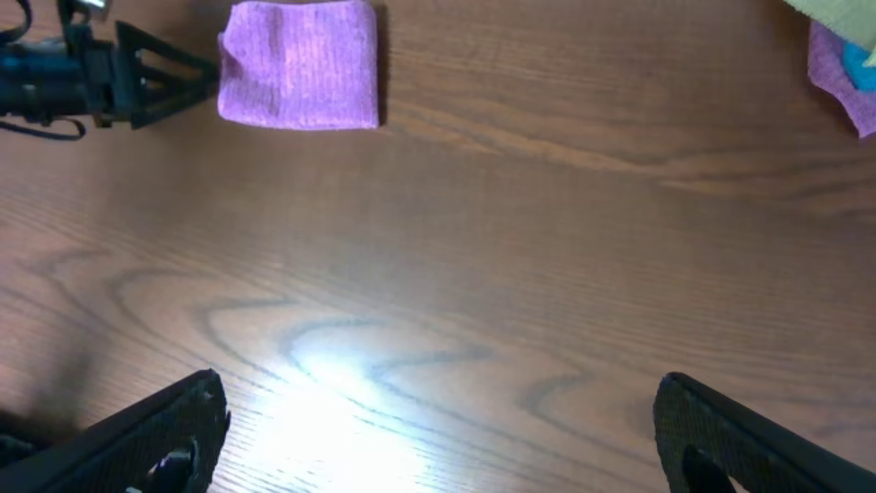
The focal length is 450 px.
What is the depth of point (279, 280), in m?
0.440
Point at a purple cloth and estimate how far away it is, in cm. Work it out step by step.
Position in the image: (296, 48)
Endpoints: (221, 66), (375, 64)
Span in pixels = √((375 − 221)² + (66 − 64)²) = 154 px
Real span ≈ 14.6 cm
Depth = focal length × real span / span in pixels = 450 × 14.6 / 154 = 42.7 cm
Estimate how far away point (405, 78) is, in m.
0.444
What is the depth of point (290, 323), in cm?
43.3
